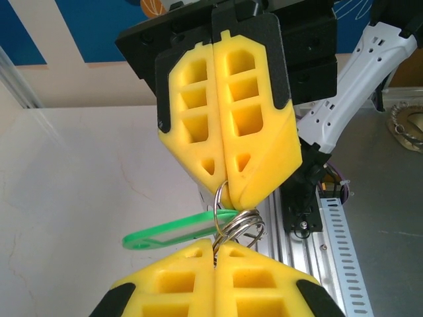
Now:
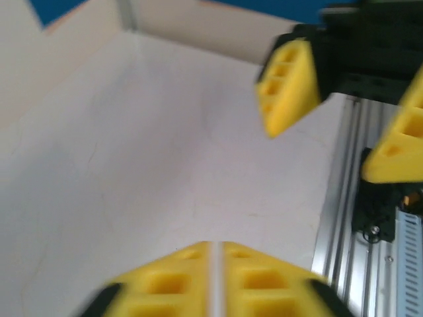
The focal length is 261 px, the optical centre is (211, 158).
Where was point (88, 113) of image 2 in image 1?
[0, 207]
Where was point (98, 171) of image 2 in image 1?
[21, 266]
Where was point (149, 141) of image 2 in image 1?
[72, 215]
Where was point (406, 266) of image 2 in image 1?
[339, 248]
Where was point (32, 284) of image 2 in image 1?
out of view
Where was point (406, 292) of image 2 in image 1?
[345, 273]
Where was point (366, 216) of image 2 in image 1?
[293, 215]
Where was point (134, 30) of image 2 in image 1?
[36, 107]
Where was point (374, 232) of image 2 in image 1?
[303, 227]
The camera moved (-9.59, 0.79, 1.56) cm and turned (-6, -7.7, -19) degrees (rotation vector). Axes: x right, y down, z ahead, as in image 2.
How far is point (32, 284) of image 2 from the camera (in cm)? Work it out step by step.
Match in image 1: out of view, so can't triangulate
Depth by eye ≈ 40.6 cm
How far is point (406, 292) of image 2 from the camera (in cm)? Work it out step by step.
Match in image 1: (345, 273)
Lens distortion: small
Corrected for the turn = (345, 273) rotated by (6, 7.7, 19) degrees = (341, 292)
Parallax in x = 341 - 406 = -65 px
Pixels from centre = 341 - 211 = 130 px
Depth = (focal length × move right - pixels from centre × move ahead) / parallax = (261 × (-9.59) - 130 × 1.56) / (-65) = (-2502.99 - 202.8) / (-65) = -2705.79 / (-65) = 41.6 cm
